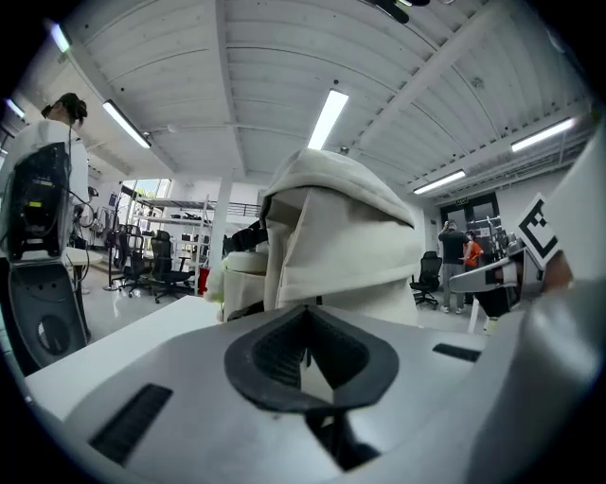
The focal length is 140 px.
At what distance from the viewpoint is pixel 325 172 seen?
0.171m

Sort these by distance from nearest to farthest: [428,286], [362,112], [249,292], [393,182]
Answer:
[249,292] → [362,112] → [428,286] → [393,182]

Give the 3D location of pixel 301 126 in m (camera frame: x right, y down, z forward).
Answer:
(-0.049, -1.735, 1.852)

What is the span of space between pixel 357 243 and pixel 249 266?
151 mm

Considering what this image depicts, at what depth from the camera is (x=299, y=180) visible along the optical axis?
165mm

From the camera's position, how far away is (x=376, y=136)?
1.724 metres

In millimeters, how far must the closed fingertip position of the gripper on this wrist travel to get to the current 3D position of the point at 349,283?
60

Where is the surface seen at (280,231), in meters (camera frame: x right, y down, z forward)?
(-0.033, -0.011, 0.193)

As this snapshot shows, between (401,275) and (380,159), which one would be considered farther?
(380,159)

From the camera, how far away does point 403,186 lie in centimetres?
317.4

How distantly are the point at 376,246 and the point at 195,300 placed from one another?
0.654 m

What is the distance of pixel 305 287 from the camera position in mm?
142

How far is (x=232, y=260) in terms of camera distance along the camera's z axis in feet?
0.646

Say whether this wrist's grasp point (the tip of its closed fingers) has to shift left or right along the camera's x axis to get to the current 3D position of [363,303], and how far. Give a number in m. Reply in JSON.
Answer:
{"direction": "right", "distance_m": 0.068}

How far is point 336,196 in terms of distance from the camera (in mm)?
178

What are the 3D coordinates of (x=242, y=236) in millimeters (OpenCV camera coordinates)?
(-92, -3, 201)

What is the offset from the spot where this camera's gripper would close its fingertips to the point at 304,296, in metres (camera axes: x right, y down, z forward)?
(-0.008, 0.006, 0.030)

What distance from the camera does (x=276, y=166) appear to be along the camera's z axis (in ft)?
9.950

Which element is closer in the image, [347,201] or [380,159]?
[347,201]

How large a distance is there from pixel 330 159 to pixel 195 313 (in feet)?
1.860

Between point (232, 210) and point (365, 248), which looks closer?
point (365, 248)

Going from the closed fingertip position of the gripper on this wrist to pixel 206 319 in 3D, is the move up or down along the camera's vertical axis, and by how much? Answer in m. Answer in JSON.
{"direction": "down", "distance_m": 0.195}

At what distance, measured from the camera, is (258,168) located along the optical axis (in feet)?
10.229

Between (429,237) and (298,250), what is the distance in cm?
474.2

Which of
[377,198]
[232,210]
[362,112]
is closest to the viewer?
[377,198]

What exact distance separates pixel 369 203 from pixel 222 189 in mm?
3593

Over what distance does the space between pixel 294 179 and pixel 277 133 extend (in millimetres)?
2541
